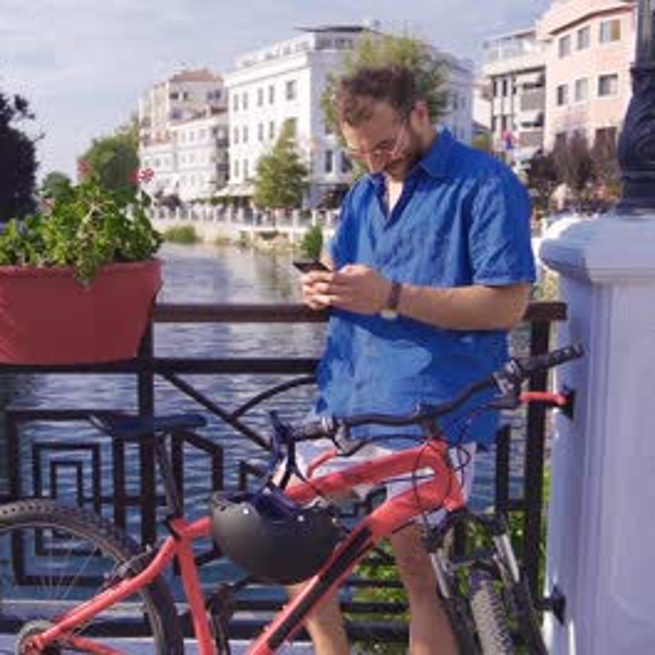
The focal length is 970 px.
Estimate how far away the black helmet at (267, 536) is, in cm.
195.6
